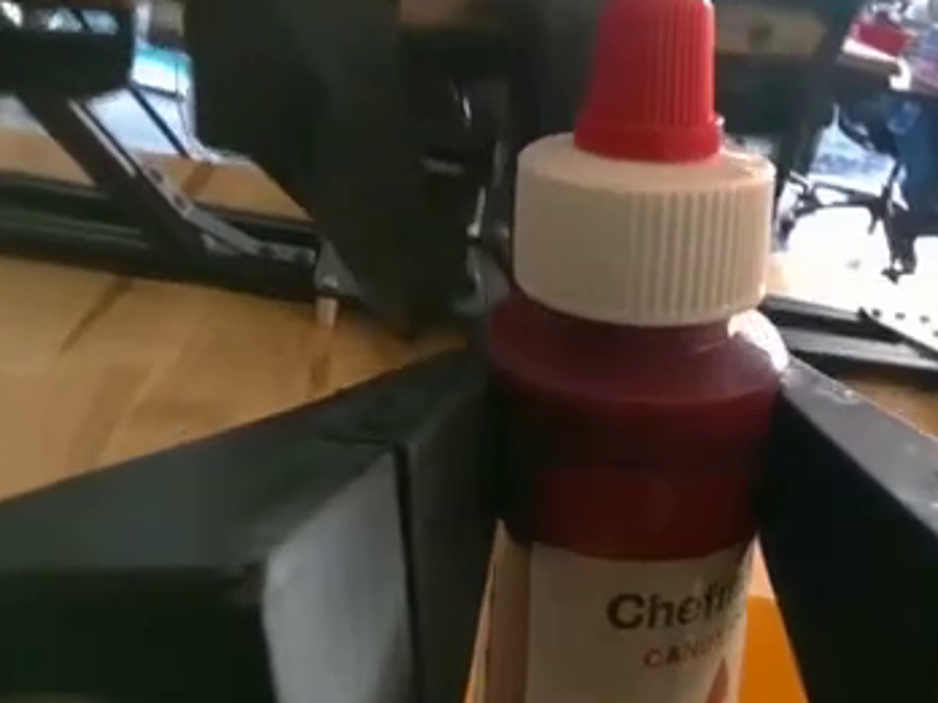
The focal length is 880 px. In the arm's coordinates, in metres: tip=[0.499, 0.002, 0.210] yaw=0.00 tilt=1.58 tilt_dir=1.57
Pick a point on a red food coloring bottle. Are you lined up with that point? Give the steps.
Red food coloring bottle: at (632, 378)
Spot straight below the gripper: below the image
Offset right in the image: about -0.006 m
Offset up in the image: about -0.023 m, after correcting for the viewing angle (in raw pixels, the point is above the landing spot)
Image right, in the arm's axes = (cos(yaw), sin(yaw)) = (cos(0.00), sin(0.00)) = (1.000, 0.000)
Image up, in the arm's axes = (-sin(yaw), cos(yaw)) = (0.000, 1.000)
Move = offset right * image right + offset up * image up = -0.006 * (1.000, 0.000) + (-0.023) * (0.000, 1.000) = (-0.006, -0.023) m
Target = tip + move = (0.499, 0.002) + (-0.006, -0.023) = (0.493, -0.021) m
Length of the move = sqrt((-0.006)^2 + (-0.023)^2) = 0.024 m
Lined up (within 0.02 m)? 0.024 >= 0.02, so no
